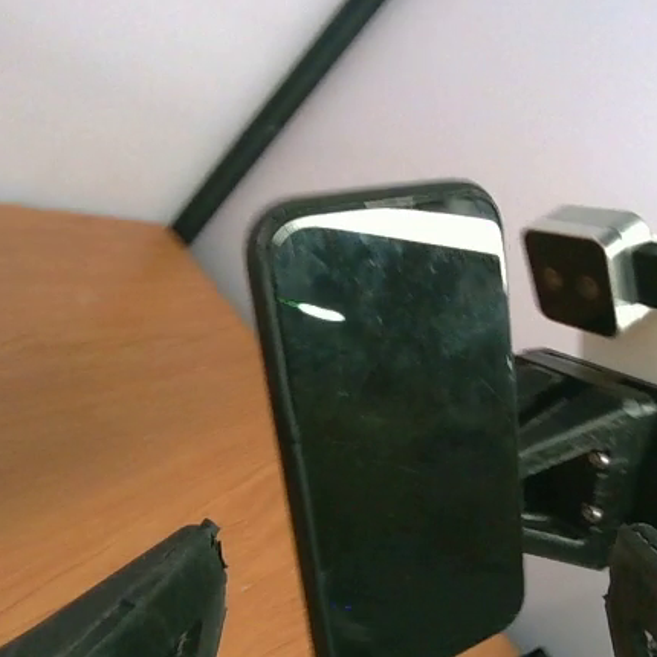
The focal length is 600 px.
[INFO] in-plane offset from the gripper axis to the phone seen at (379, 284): 0.9 cm left, then 2.3 cm up.
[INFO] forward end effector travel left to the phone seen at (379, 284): 6.9 cm.
